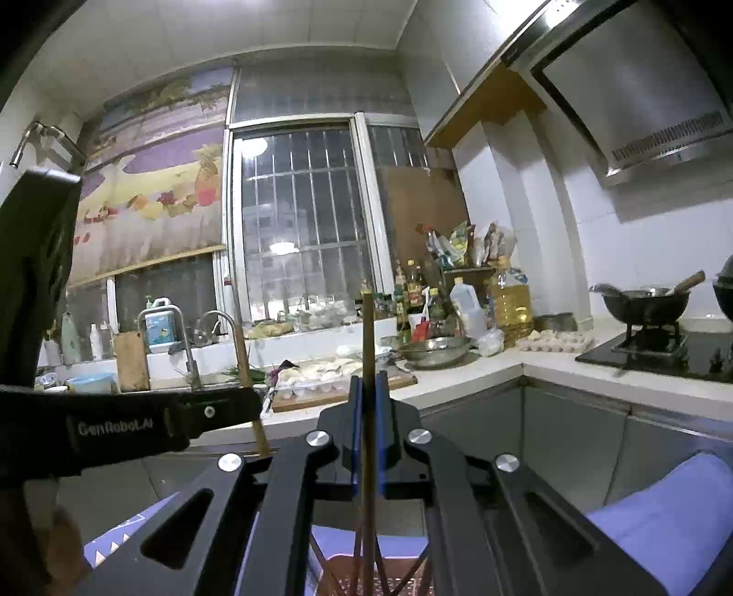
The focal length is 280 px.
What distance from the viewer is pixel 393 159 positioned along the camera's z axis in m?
1.381

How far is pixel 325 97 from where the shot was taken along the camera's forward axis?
4.149 ft

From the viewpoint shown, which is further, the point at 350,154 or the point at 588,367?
the point at 350,154

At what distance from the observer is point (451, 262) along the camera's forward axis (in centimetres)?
110.3

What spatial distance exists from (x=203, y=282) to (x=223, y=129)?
32.76 inches

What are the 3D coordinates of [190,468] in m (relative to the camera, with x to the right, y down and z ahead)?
(-0.462, 0.399, 0.541)

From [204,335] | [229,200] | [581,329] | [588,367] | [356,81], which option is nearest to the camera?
[588,367]

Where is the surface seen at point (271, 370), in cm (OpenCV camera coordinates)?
(-36.8, 21.2, 100.9)

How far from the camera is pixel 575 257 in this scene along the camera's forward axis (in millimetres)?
895

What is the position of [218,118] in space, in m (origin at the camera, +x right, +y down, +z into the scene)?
(-0.814, -1.054, 1.092)

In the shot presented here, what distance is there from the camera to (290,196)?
134.6 centimetres

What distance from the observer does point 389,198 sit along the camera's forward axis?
130.3cm

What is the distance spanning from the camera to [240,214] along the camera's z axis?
3.947 ft

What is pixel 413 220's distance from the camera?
1.318 metres

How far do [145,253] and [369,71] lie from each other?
1686 millimetres

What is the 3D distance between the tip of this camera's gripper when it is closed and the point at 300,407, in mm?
599

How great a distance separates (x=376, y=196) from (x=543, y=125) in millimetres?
908

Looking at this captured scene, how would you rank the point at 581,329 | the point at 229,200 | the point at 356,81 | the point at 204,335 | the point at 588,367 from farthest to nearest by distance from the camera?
1. the point at 356,81
2. the point at 229,200
3. the point at 204,335
4. the point at 581,329
5. the point at 588,367

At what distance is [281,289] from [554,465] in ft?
4.334

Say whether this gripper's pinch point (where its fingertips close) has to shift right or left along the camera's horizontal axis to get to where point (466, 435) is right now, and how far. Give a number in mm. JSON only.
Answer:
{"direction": "right", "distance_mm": 269}

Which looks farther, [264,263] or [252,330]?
[264,263]

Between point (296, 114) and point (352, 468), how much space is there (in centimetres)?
167.2

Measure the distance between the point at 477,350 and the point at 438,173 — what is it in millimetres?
997

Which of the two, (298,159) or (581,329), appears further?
(298,159)

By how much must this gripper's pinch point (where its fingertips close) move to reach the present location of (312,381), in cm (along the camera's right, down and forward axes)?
(-15.4, 14.5, 61.1)

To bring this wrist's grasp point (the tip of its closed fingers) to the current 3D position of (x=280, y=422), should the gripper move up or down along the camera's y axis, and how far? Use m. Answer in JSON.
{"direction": "down", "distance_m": 0.213}

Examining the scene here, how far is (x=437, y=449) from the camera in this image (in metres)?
0.070
